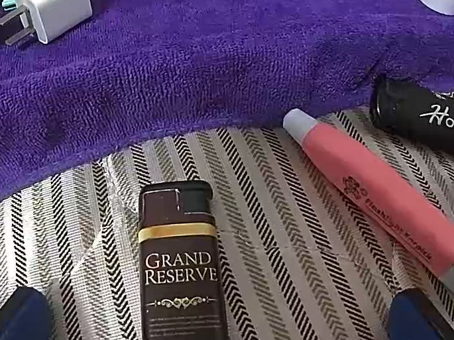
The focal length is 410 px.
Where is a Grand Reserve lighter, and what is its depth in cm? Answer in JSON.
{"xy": [188, 317], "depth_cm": 10.1}
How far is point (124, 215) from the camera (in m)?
0.13
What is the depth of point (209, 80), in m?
0.13
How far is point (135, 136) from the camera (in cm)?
14.1
